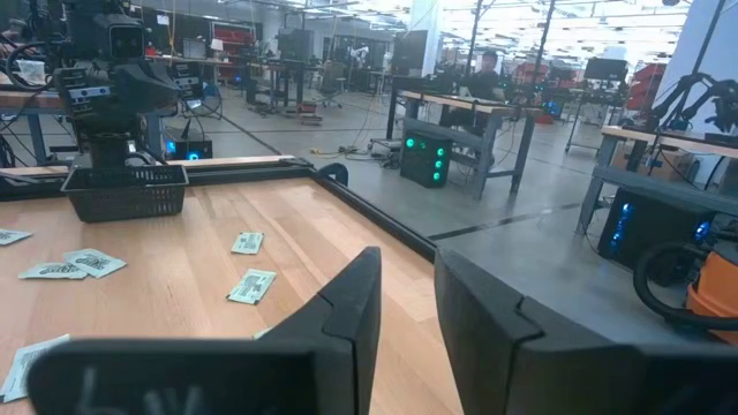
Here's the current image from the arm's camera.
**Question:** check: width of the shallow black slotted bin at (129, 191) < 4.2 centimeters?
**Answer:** nope

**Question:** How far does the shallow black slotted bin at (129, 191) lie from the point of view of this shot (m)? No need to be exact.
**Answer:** 0.53 meters

